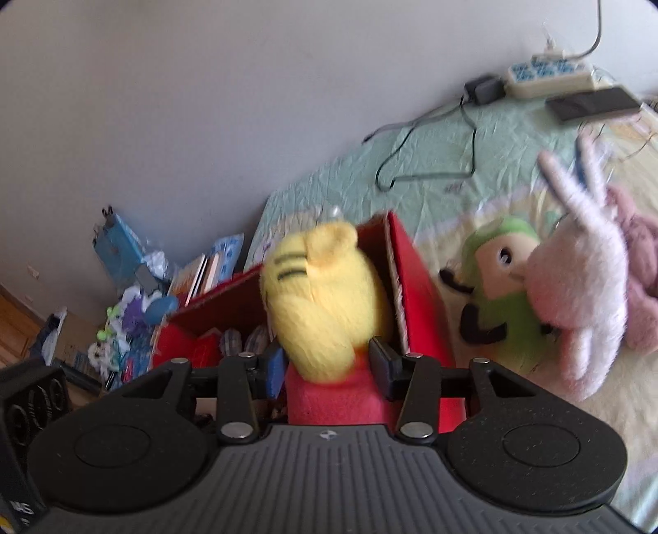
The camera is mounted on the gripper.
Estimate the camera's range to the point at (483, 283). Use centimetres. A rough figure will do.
21

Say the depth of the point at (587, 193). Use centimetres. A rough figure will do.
13

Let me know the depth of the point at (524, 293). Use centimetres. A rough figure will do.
18

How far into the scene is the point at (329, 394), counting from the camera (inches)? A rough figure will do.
4

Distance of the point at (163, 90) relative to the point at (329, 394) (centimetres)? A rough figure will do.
69

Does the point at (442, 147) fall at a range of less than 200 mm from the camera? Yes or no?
No

